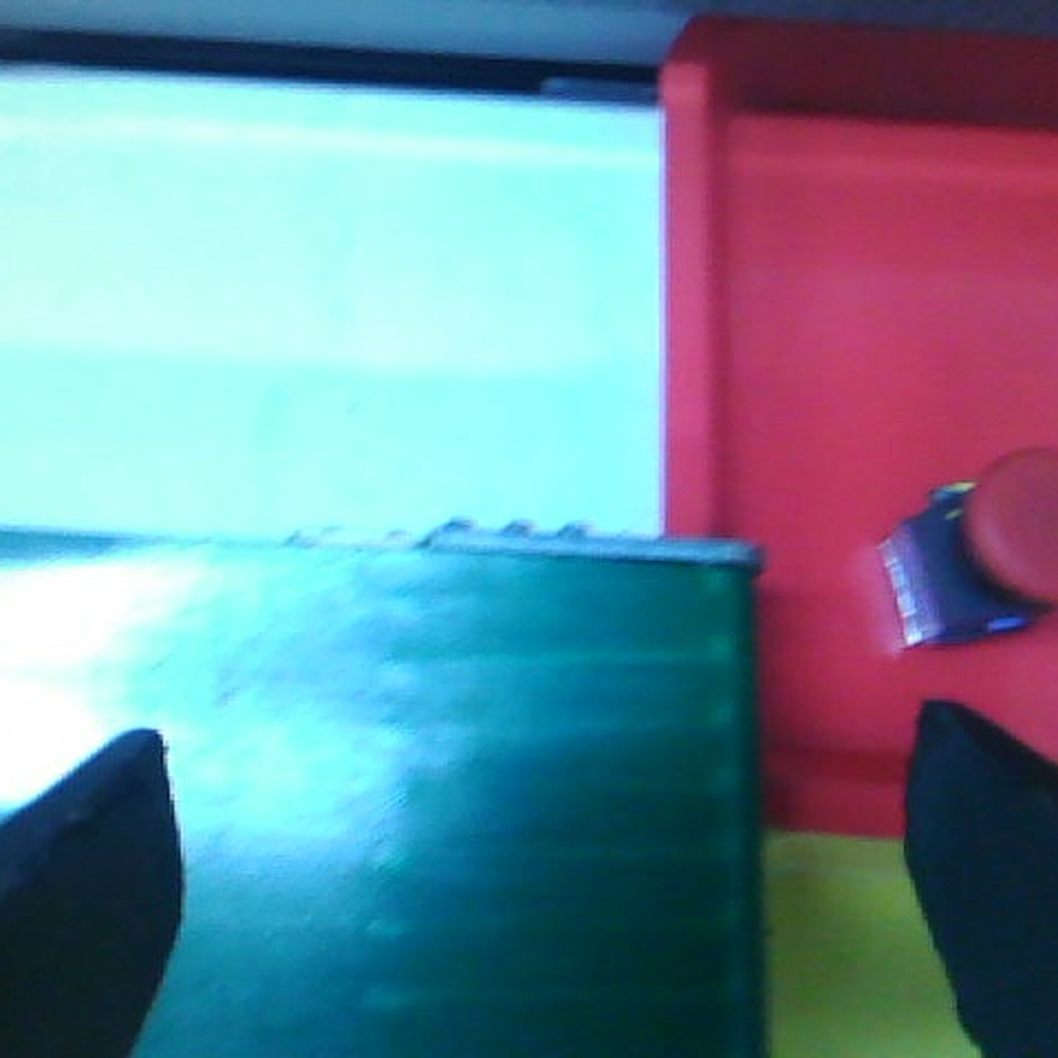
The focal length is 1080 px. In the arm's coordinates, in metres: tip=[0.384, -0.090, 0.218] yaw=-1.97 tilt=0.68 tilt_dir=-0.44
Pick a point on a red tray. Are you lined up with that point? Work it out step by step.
Red tray: pixel (953, 252)
Going straight down, the gripper lands at: (539, 835)
Gap right in the image ≈ 0.140 m
Gap up in the image ≈ 0.184 m
Image right, in the arm's axes = (cos(yaw), sin(yaw)) = (cos(-1.97), sin(-1.97)) = (-0.389, -0.921)
Image up, in the arm's axes = (-sin(yaw), cos(yaw)) = (0.921, -0.389)
Move = gap right × image right + gap up × image up = 0.140 × (-0.389, -0.921) + 0.184 × (0.921, -0.389) = (0.115, -0.201) m
Goal = tip + move = (0.384, -0.090) + (0.115, -0.201) = (0.499, -0.291) m
Distance to move = √(0.115² + (-0.201)²) = 0.232 m
Lined up (within 0.02 m)? 0.232 ≥ 0.02, so no
